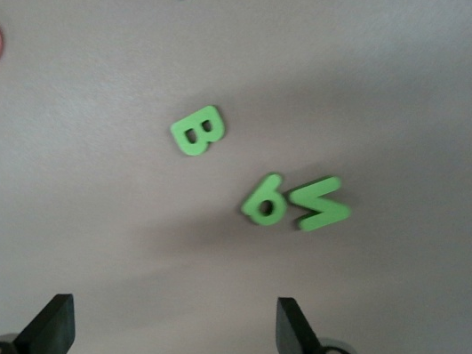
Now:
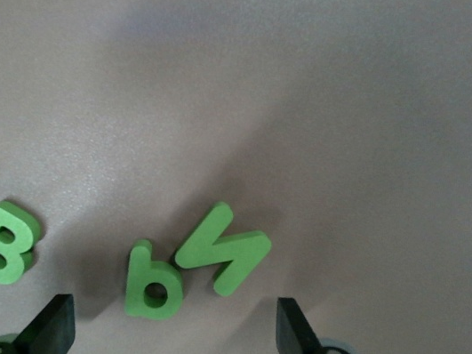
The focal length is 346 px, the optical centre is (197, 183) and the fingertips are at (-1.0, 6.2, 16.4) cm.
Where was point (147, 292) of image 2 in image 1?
[262, 204]
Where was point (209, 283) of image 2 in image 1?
[296, 219]
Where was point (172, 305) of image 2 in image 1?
[271, 219]
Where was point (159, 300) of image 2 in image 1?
[265, 213]
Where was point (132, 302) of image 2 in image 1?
[250, 204]
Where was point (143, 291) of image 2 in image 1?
[260, 202]
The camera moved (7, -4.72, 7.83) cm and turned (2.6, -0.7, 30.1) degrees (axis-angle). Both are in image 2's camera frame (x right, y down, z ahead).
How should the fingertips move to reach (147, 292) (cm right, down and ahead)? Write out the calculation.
Match in image 1: (262, 204)
Lens distortion: small
Without the rotation = (262, 204) rotated by (-2.6, 0.7, -30.1) degrees = (272, 182)
Shift in x = 272 - 147 = 125 px
Pixels from centre = 272 - 197 = 75 px
Depth = (focal length * move right - pixels from centre * move ahead) / shift = (346 * 7 - 75 * 7.83) / 125 = (2422 - 587.25) / 125 = 1834.75 / 125 = 14.7 cm
Right of the camera = (x - centre x) * depth / focal length = (147 - 197) * 14.7 / 346 = -2.1 cm
Down from the camera = (y - centre y) * depth / focal length = (292 - 183) * 14.7 / 346 = 4.6 cm
Offset = (right, down, depth) - fingertips = (-2.1, 4.6, 14.7) - (-1.0, 6.2, 16.4) = (-1.1, -1.6, -1.7) cm
Between the fingers? maybe
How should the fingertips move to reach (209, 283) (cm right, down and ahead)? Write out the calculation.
Match in image 1: (296, 219)
Lens distortion: small
Without the rotation = (296, 219) rotated by (-2.6, 0.7, -30.1) degrees = (309, 178)
Shift in y = 178 - 283 = -105 px
Pixels from centre = 178 - 183 = -5 px
Depth = (focal length * move down - pixels from centre * move ahead) / shift = (346 * (-4.72) - (-5) * 7.83) / (-105) = (-1633.12 - (-39.15)) / (-105) = -1593.97 / (-105) = 15.2 cm
Right of the camera = (x - centre x) * depth / focal length = (209 - 197) * 15.2 / 346 = 0.5 cm
Down from the camera = (y - centre y) * depth / focal length = (283 - 183) * 15.2 / 346 = 4.4 cm
Offset = (right, down, depth) - fingertips = (0.5, 4.4, 15.2) - (-1.0, 6.2, 16.4) = (1.5, -1.8, -1.2) cm
Between the fingers? no
